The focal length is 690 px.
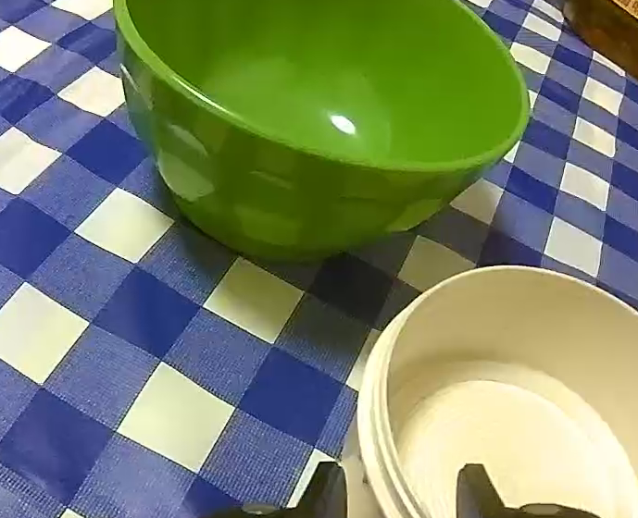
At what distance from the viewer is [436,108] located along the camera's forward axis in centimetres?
27.1

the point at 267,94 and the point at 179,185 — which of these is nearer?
the point at 179,185

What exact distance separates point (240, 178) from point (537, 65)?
0.295 meters

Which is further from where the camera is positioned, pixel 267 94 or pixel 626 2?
pixel 626 2

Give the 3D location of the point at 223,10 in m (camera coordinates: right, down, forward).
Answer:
(-0.041, -0.103, 0.272)

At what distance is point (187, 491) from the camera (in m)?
0.188

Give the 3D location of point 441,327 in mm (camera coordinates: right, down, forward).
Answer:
(35, 20, 199)

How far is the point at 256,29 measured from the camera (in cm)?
28.4

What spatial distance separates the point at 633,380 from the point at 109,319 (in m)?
0.170

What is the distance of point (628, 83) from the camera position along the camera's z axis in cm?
44.3

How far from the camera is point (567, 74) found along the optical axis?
427 mm

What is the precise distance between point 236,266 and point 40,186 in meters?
0.082

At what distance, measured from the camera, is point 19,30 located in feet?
0.990

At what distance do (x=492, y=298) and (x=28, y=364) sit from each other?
0.144 metres

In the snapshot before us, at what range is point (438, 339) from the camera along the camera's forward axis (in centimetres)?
20.1

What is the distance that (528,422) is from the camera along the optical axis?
0.209m

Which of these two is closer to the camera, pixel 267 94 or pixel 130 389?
pixel 130 389
